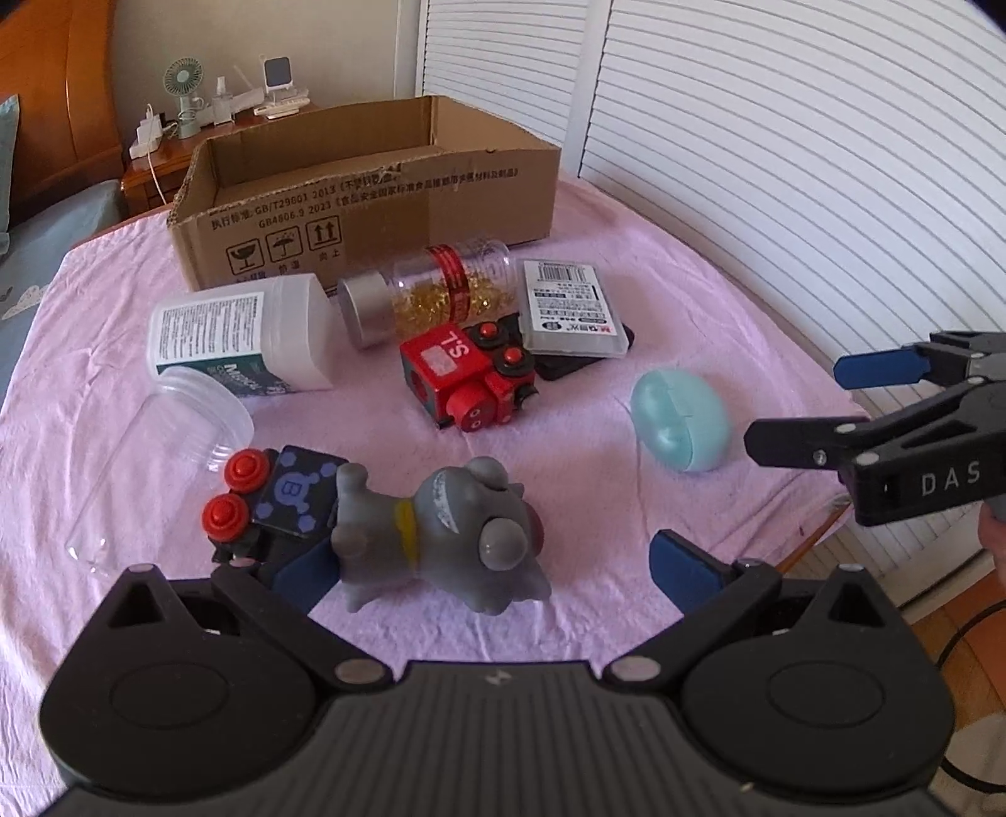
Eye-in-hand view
Question: In metres, what is the displacement from the camera's optical center to the white bottle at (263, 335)? Use the axes x right, y down, z forward.
Answer: (-0.094, -0.035, 0.170)

Question: Assuming the axes x right, y down, z forward, what is the location of the red toy train in metres relative to the camera?
Answer: (-0.011, -0.020, 0.204)

Question: Give the 3D coordinates of the grey rubber dog toy relative to the camera origin, in metres, with the axis convention x right, y down, z forward.
Answer: (-0.008, 0.033, 0.134)

